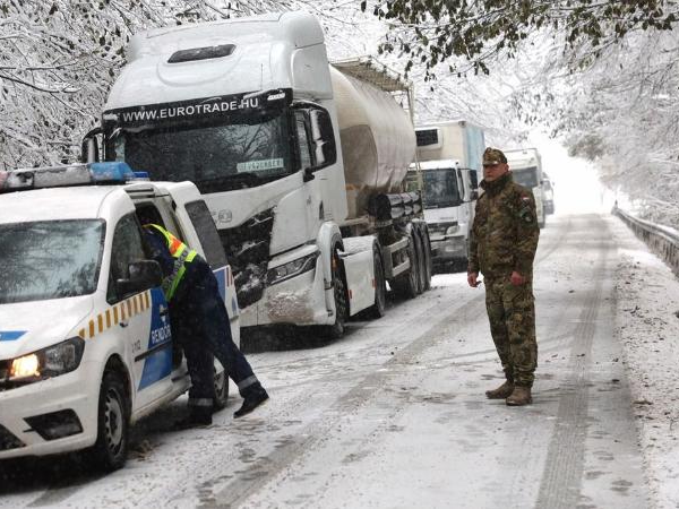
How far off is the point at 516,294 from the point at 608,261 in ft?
62.9

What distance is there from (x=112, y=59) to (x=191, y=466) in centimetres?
810

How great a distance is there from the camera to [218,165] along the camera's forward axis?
41.2 ft

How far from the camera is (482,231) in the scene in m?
8.91

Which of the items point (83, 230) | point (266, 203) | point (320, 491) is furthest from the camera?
point (266, 203)

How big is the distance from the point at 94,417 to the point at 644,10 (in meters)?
7.62

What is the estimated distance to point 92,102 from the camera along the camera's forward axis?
14.4 metres

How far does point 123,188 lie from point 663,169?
23369 mm

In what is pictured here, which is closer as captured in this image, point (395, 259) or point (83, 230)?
point (83, 230)

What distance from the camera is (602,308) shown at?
16.2 m

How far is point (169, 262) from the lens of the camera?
8.17m

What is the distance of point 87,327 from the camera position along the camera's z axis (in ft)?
21.9

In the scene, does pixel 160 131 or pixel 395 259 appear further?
pixel 395 259

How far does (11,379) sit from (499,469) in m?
2.78

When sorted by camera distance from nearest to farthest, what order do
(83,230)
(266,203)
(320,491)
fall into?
(320,491), (83,230), (266,203)

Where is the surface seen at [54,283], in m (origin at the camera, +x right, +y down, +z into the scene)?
(-1.74, 0.18, 7.08)

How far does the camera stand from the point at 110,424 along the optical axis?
6863 millimetres

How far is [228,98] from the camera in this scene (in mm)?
12605

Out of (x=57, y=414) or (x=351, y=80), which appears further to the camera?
(x=351, y=80)

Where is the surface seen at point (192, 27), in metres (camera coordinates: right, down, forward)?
(-1.74, -2.70, 13.74)

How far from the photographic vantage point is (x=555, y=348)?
12.1m

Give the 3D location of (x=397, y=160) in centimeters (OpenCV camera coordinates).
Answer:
(92, -149, 1824)

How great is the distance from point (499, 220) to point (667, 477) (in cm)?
292
